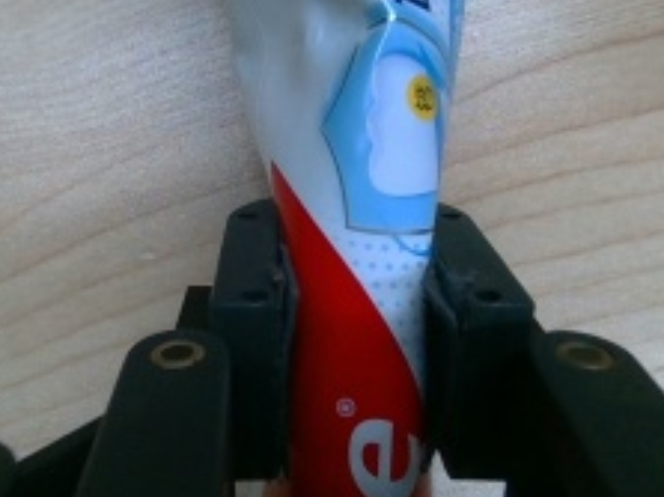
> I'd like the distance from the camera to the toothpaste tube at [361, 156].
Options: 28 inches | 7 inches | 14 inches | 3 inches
3 inches
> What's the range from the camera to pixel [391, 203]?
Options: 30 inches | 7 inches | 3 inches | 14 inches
3 inches
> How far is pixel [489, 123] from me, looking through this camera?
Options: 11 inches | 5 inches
5 inches
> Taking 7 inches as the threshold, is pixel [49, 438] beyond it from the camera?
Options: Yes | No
No
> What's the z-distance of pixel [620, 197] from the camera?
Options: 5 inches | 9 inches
5 inches
